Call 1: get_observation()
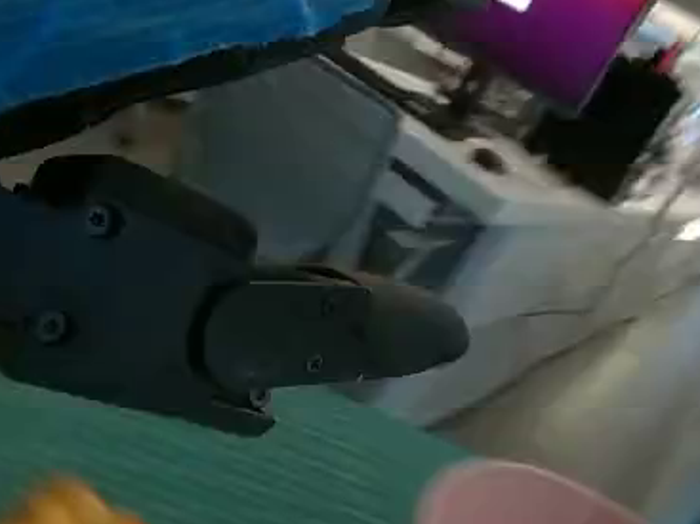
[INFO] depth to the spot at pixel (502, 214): 1.3 m.
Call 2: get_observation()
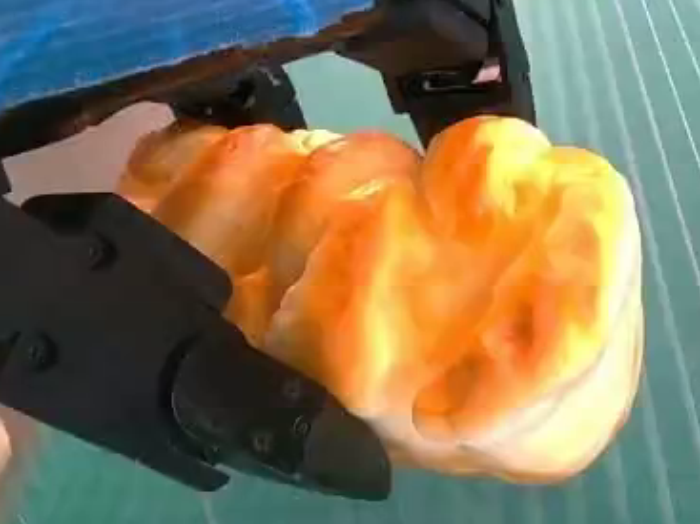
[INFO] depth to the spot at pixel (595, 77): 0.3 m.
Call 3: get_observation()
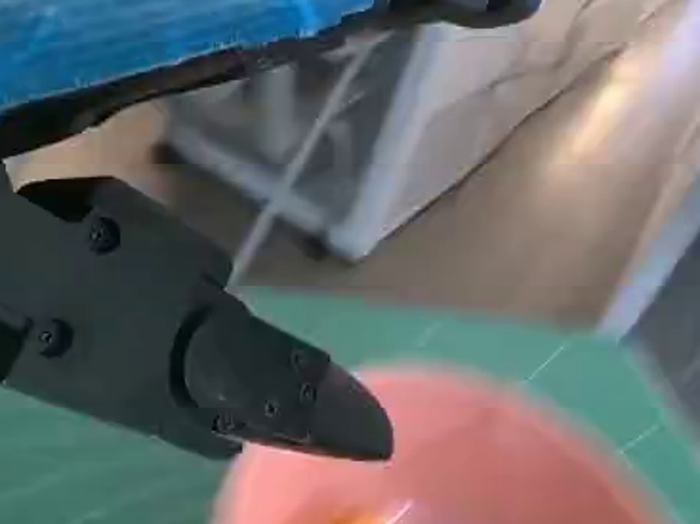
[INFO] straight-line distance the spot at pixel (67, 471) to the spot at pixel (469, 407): 0.2 m.
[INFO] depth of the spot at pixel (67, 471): 0.4 m.
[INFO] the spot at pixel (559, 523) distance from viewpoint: 0.3 m.
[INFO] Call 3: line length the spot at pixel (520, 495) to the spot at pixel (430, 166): 1.5 m.
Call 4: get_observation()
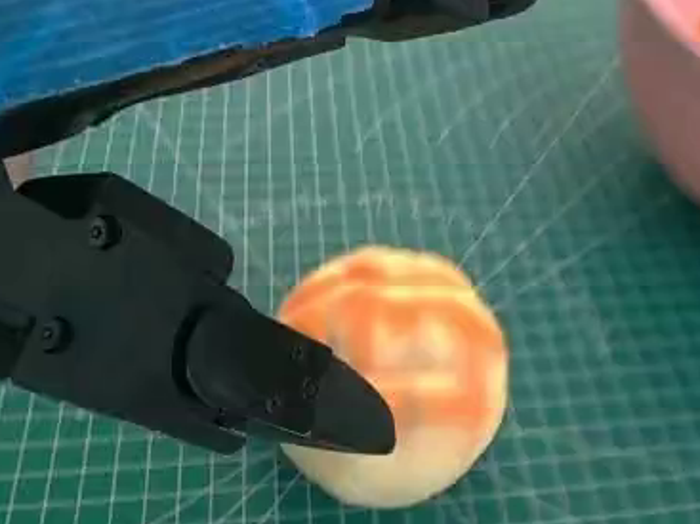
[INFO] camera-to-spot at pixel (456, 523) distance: 0.2 m.
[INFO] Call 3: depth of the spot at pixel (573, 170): 2.4 m.
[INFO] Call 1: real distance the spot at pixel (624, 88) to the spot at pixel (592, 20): 0.4 m.
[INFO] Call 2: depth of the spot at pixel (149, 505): 0.2 m.
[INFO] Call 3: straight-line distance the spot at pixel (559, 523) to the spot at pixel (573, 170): 2.2 m.
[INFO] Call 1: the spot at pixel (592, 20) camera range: 1.4 m.
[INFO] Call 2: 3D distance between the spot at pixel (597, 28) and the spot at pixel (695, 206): 0.1 m.
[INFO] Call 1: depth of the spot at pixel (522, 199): 1.4 m.
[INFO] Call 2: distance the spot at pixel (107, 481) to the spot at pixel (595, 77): 0.2 m.
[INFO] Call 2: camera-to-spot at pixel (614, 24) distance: 0.3 m.
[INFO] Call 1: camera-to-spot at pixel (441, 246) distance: 1.5 m.
